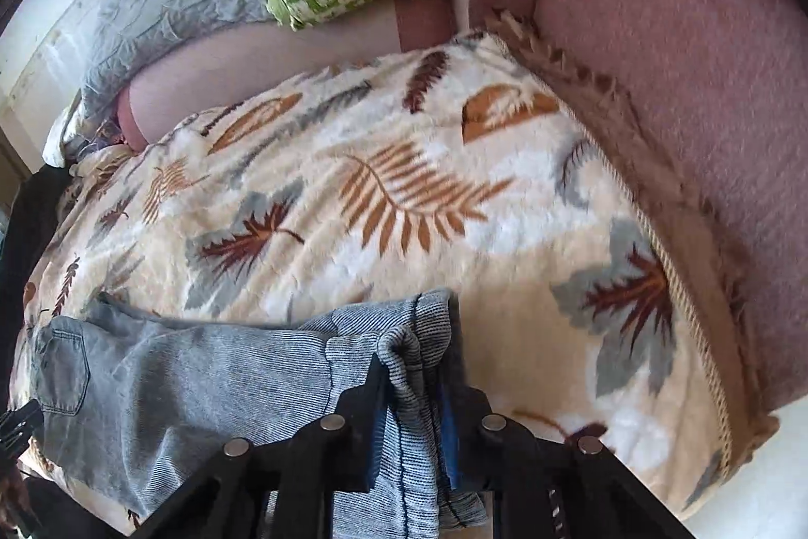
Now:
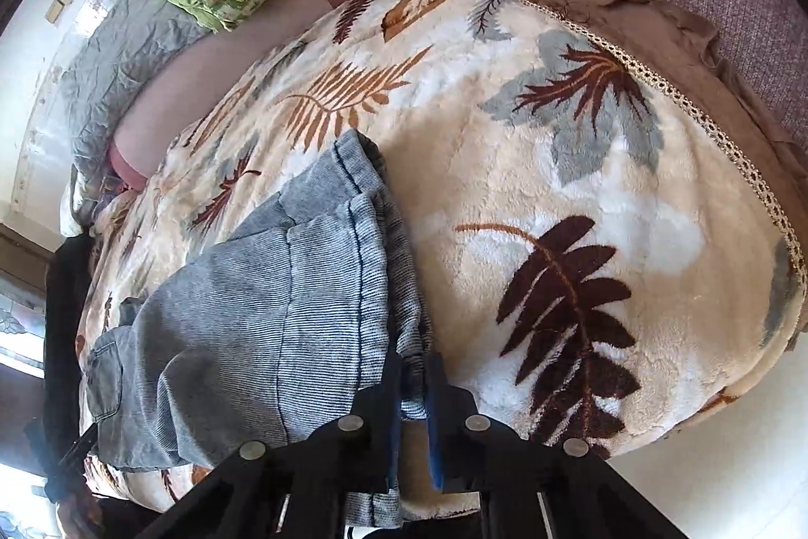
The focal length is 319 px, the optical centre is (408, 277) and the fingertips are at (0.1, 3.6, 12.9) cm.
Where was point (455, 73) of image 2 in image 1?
[534, 231]
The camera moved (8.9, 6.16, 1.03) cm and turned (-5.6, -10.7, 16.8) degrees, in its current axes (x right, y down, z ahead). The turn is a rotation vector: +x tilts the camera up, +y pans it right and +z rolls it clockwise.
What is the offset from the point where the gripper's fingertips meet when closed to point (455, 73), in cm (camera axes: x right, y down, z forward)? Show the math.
Same point in image 1: (534, 231)
Lens distortion: large, but it mostly cancels out here
Corrected for the turn = (534, 231) rotated by (5.6, 10.7, -16.8) degrees = (586, 144)
Parallax in x = 586 - 455 = 131 px
Pixels from centre = 586 - 408 = 178 px
Depth = (focal length · move right - pixels from centre · move ahead) / parallax = (319 · 8.9 - 178 · 1.03) / 131 = (2839.1 - 183.34) / 131 = 2655.76 / 131 = 20.3 cm
Right of the camera ≈ 3.5 cm
Down from the camera ≈ -15.4 cm
Offset = (right, down, depth) - fingertips = (3.5, -15.4, 20.3) - (0.1, 3.6, 12.9) = (3.4, -19.0, 7.4) cm
Would the fingertips close on that exact spot? no
